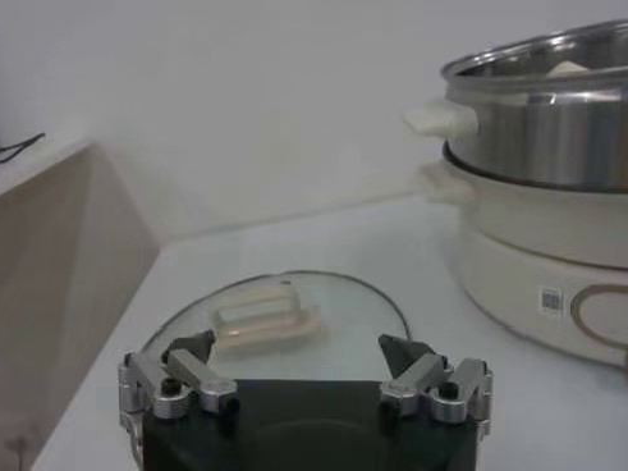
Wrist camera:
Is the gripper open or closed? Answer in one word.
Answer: Open
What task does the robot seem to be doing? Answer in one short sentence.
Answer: It seems to be reaching for the handle of the glass lid to pick it up.
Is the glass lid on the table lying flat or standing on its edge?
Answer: lying flat
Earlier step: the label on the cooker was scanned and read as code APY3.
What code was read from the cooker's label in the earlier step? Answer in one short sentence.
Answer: The code read from the label was APY3.
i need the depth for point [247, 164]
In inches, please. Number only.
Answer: 26.4
